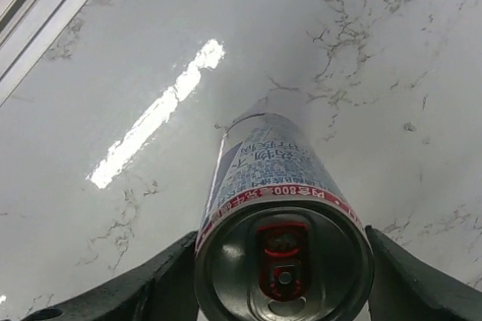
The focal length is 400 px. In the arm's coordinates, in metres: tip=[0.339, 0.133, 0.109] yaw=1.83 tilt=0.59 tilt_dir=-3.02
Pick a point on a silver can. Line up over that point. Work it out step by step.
Silver can: pixel (285, 264)
Where the gripper would land: (283, 240)
Offset right in the image ~ -0.003 m
Offset up in the image ~ 0.010 m (measured in the arm's xy plane; from this camera angle, the point appears below the landing spot)
Image right, in the arm's axes = (cos(yaw), sin(yaw)) = (cos(1.83), sin(1.83)) = (-0.256, 0.967)
Image up, in the arm's axes = (-sin(yaw), cos(yaw)) = (-0.967, -0.256)
Move = offset right * image right + offset up * image up = -0.003 * (-0.256, 0.967) + 0.010 * (-0.967, -0.256) = (-0.009, -0.005) m
New position = tip + move = (0.339, 0.133) + (-0.009, -0.005) = (0.330, 0.128) m
Length of the move = sqrt((-0.009)**2 + (-0.005)**2) = 0.010 m
Lined up before the move (within 0.02 m)? 0.010 < 0.02, so yes
